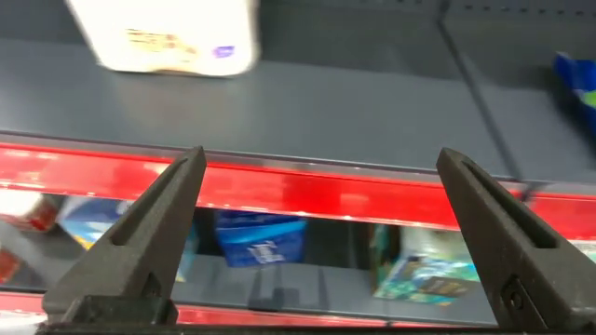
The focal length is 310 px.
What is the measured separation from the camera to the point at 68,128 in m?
0.274

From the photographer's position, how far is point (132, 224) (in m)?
0.083

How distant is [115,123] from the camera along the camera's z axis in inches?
11.08

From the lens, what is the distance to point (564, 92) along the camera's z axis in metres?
0.341

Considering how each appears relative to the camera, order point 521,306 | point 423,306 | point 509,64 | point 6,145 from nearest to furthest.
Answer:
point 521,306 < point 6,145 < point 509,64 < point 423,306

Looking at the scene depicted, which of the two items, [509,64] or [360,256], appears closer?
[509,64]

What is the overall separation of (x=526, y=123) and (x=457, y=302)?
1.182 feet

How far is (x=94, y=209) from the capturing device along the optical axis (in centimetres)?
41.1

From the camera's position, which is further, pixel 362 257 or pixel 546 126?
pixel 362 257

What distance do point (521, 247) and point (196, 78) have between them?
32.4 centimetres

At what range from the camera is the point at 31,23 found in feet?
1.280

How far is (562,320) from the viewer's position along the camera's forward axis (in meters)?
0.062

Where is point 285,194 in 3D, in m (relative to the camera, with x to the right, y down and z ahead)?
(-0.010, 0.024, 0.269)

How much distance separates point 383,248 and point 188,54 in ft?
1.315

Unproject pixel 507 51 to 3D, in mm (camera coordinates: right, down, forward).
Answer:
(273, -150, 392)

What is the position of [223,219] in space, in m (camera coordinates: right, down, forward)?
(-0.111, 0.079, 0.454)

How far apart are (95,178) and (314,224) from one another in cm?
41.7

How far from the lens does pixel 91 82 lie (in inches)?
12.52

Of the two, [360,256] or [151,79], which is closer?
[151,79]

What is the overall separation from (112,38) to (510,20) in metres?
0.520

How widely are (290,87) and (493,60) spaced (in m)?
0.264

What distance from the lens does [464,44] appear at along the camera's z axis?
0.401 metres

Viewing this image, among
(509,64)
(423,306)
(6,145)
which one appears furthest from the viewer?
(423,306)
